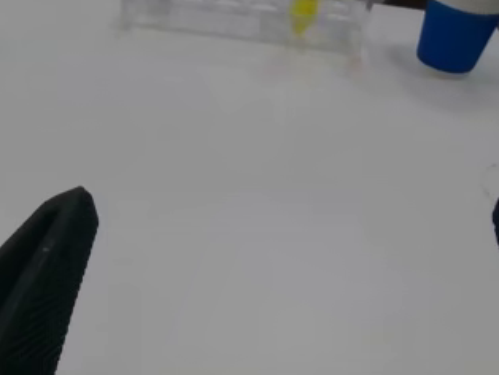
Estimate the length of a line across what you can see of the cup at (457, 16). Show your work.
Physical span ≈ 6.4 cm
Endpoints: (426, 9), (496, 26)
Span in the image = √((496 − 426)² + (26 − 9)²) = 72 px
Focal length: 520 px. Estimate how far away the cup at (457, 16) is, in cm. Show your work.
Distance = focal length × physical span ÷ span in the image = 520 × 6.4 ÷ 72 = 46.2 cm
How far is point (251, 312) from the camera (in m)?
0.278
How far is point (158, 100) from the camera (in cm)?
42.0
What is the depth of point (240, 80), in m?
0.459
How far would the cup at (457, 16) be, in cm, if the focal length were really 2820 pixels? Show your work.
Distance = focal length × physical span ÷ span in the image = 2820 × 6.4 ÷ 72 = 250.7 cm
